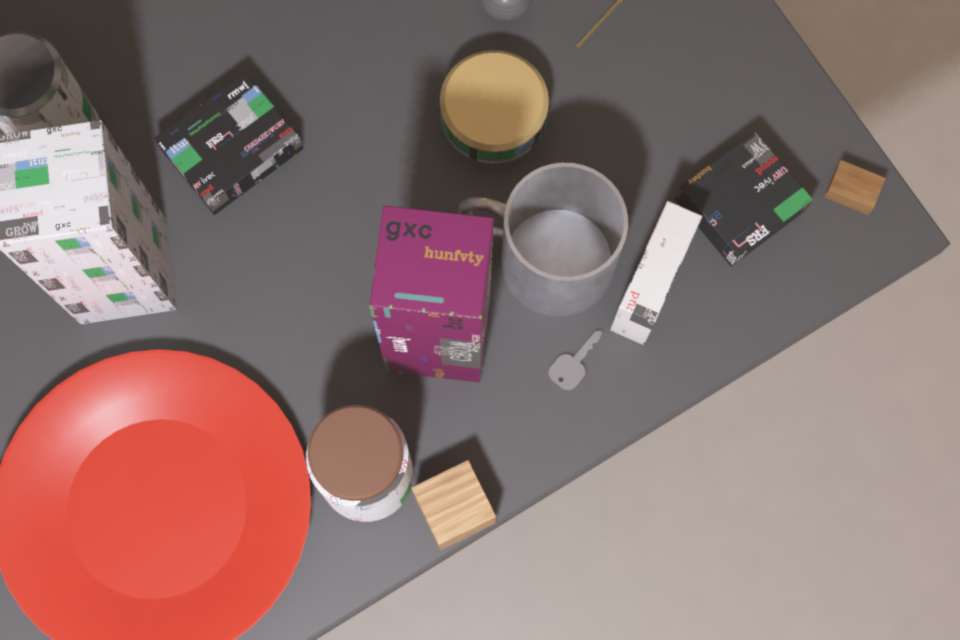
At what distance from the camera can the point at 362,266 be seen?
44.00 inches

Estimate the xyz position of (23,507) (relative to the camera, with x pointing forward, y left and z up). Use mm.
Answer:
(1055, 336, -138)

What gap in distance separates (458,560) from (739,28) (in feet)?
2.97

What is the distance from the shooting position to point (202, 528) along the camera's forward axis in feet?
3.49

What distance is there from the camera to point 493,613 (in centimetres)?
183.3

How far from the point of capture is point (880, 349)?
192.2 cm

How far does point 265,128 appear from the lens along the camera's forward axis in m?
1.11

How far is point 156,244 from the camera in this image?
3.490 ft

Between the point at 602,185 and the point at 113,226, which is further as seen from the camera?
the point at 602,185

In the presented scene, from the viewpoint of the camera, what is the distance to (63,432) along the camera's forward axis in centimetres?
107.1

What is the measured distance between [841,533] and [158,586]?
3.531 feet

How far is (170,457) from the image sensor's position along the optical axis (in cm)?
107.6

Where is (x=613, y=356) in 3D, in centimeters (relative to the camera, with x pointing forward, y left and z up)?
(110.1, -10.3, -2.8)

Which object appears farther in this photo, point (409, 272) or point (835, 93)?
point (835, 93)

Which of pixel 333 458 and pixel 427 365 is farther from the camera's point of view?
pixel 427 365

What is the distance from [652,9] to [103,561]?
0.61 m

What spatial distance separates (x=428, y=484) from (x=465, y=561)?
841 millimetres
